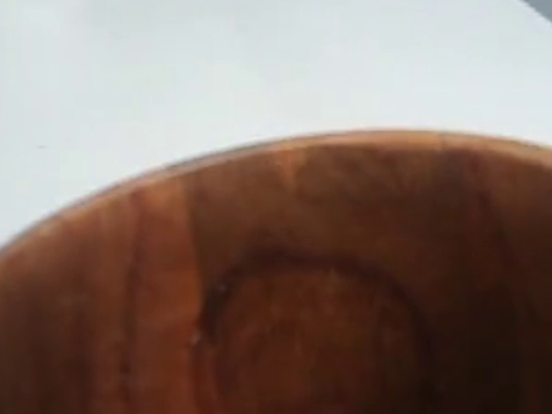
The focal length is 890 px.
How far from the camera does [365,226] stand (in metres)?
0.109

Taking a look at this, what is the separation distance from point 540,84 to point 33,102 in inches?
15.21

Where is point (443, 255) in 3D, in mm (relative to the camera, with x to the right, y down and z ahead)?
(20, 6, 108)

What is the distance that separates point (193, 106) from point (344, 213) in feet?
1.931

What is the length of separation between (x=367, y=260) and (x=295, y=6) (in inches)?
29.15

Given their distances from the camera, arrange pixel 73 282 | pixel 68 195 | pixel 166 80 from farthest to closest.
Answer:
1. pixel 166 80
2. pixel 68 195
3. pixel 73 282

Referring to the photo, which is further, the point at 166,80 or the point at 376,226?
the point at 166,80

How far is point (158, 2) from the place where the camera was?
85.9cm

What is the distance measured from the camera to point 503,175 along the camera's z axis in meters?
0.101

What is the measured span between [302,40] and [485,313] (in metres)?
0.675

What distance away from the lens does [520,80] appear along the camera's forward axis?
2.223ft

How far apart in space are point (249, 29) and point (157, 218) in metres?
0.704

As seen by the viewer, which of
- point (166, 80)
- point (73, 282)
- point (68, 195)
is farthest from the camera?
point (166, 80)

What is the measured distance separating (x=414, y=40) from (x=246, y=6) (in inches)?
6.80

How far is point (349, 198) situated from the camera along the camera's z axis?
4.27 inches

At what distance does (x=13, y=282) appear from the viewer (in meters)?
0.096

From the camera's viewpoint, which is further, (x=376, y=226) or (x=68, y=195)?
(x=68, y=195)

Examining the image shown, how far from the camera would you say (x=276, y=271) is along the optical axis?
11.3 centimetres

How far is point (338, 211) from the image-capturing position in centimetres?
10.9

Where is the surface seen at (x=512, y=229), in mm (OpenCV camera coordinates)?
(27, 3, 102)

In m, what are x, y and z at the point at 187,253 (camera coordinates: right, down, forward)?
(-0.011, 0.006, 0.110)

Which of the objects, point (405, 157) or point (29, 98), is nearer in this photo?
point (405, 157)

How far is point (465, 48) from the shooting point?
0.731 metres
